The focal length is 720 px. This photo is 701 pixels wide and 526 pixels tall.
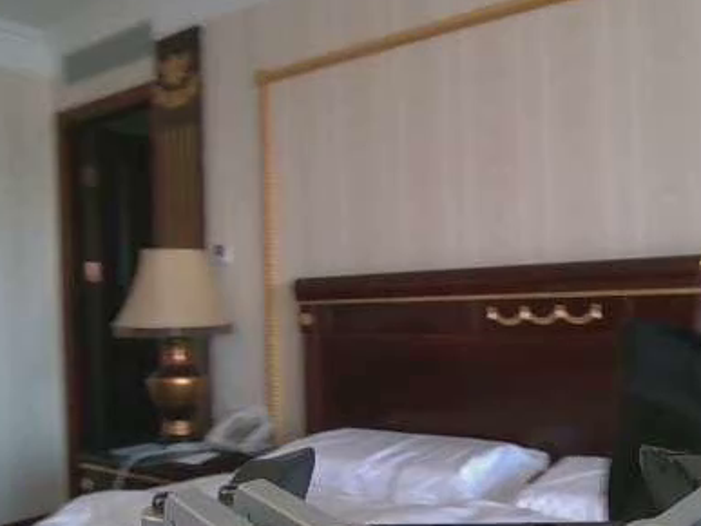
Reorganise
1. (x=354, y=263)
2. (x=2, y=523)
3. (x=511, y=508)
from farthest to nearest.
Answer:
1. (x=2, y=523)
2. (x=354, y=263)
3. (x=511, y=508)

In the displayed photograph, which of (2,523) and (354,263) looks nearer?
(354,263)

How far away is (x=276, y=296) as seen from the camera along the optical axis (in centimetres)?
280.3

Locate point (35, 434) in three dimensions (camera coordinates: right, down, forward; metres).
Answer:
(-1.567, 0.864, 3.747)

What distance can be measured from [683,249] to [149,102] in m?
2.473

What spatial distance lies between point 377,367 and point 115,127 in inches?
86.13

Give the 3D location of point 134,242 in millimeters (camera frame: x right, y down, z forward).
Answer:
(-1142, -106, 4008)

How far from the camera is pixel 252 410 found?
275.1 centimetres

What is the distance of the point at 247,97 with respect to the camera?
293.4cm

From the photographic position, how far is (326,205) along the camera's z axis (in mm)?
2642

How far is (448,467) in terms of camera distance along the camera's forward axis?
1.833 metres

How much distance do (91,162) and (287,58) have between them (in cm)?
157.9

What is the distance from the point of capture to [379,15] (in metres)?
2.499

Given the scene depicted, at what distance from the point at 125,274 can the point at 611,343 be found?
2.831 meters

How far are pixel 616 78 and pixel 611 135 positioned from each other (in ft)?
0.510

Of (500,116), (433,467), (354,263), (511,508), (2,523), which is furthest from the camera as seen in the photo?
(2,523)

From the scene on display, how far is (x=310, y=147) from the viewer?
8.865 feet

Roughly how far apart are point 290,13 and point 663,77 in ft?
4.837

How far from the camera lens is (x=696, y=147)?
178.5cm

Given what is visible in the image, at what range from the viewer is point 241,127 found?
295.6 cm

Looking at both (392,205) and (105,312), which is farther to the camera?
(105,312)

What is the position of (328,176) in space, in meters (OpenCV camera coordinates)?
(-0.072, -0.309, 2.638)

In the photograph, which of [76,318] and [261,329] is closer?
[261,329]
